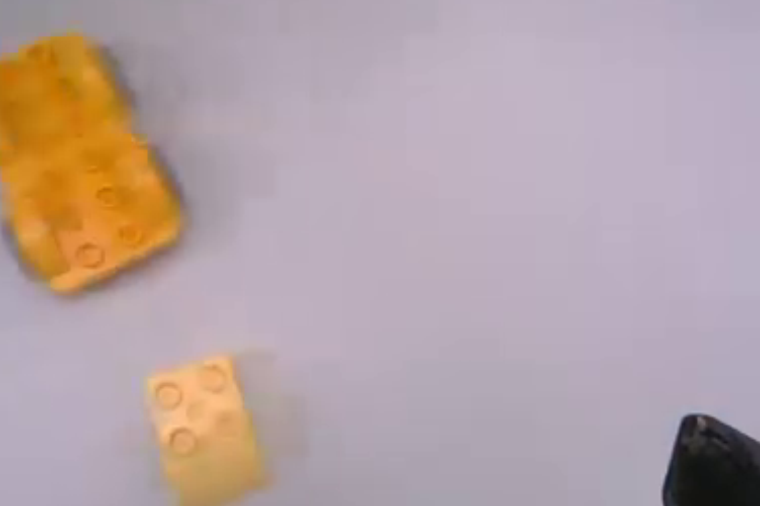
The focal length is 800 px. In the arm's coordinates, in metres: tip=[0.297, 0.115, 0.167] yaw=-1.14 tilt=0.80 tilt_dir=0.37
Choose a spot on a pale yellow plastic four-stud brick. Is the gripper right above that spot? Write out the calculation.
Pale yellow plastic four-stud brick: pixel (211, 460)
Spot straight below the gripper: (252, 462)
Error right in the picture ~ -0.014 m
Error up in the picture ~ 0.001 m
Picture right, in the arm's axes = (cos(yaw), sin(yaw)) = (cos(-1.14), sin(-1.14)) = (0.418, -0.909)
Picture up, in the arm's axes = (-sin(yaw), cos(yaw)) = (0.909, 0.418)
Move = error right * picture right + error up * picture up = -0.014 * (0.418, -0.909) + 0.001 * (0.909, 0.418) = (-0.005, 0.013) m
Goal = tip + move = (0.297, 0.115) + (-0.005, 0.013) = (0.292, 0.128) m
Distance to move = sqrt((-0.005)**2 + 0.013**2) = 0.014 m
Lined up (within 0.02 m)? 0.014 < 0.02, so yes
